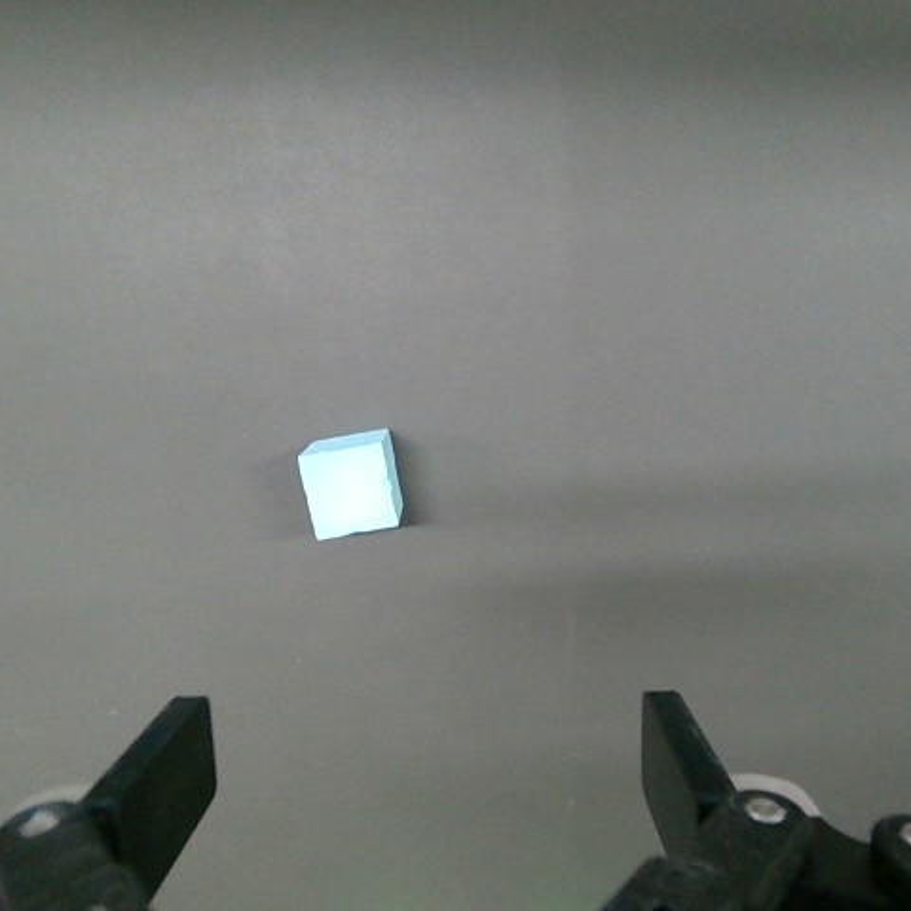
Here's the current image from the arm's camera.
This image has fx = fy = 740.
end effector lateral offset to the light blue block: left by 7.7 centimetres
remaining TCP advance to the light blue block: 34.5 centimetres
